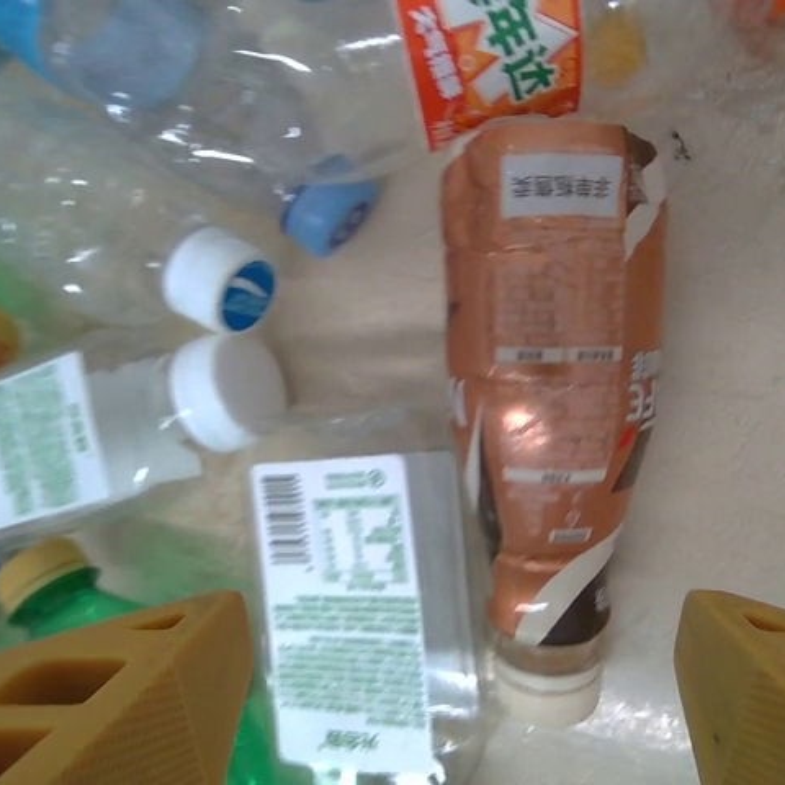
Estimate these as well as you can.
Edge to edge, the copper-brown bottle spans 0.05 metres.
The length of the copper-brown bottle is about 0.16 metres.
